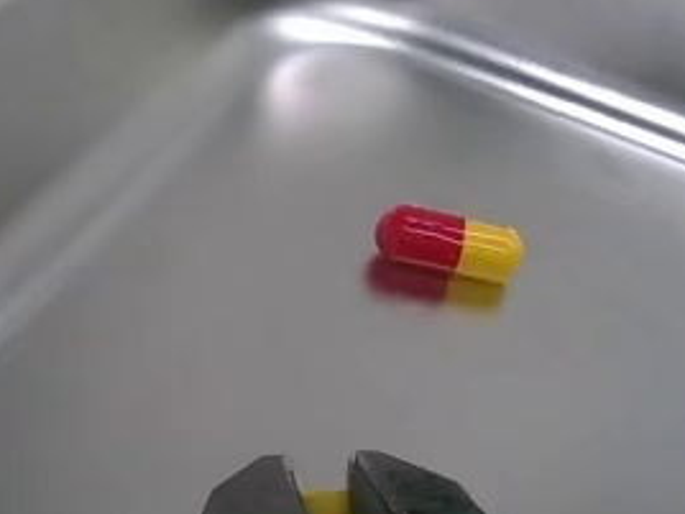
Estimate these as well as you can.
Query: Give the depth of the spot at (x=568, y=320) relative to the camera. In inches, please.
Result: 5.1 in
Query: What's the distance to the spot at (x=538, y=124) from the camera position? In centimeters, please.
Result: 16.0 cm
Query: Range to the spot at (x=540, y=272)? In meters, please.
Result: 0.137 m
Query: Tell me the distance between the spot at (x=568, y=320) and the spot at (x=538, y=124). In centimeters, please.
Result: 4.1 cm
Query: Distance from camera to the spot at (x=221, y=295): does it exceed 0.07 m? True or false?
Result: true
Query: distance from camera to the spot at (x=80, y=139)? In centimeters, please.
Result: 13.3 cm
